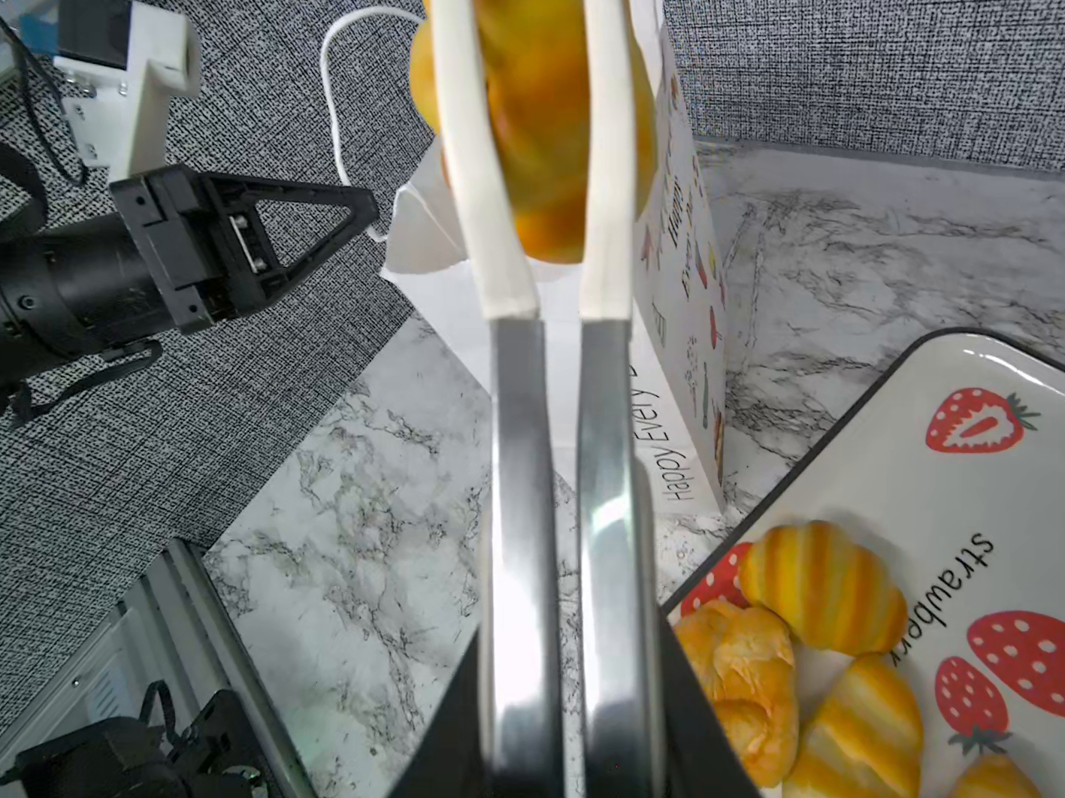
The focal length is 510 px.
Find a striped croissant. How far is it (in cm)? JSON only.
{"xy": [809, 575], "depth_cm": 29.4}
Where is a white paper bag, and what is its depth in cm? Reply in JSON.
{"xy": [679, 374], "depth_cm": 27.1}
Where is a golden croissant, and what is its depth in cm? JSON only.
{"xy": [734, 640], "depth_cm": 29.4}
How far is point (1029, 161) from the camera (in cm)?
47.2
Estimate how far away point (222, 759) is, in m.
0.403
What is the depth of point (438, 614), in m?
0.419
